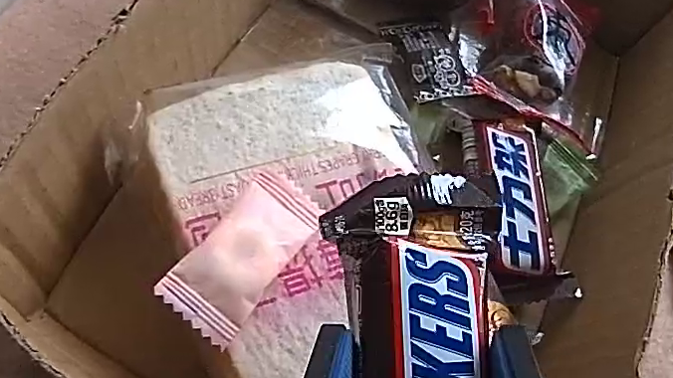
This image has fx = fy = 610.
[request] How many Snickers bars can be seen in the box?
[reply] Two.
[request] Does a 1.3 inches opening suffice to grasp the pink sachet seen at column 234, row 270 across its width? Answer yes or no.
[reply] yes
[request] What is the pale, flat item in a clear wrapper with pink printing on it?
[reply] It is a packaged slice of toast bread.
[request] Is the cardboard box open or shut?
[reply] The cardboard box is open.
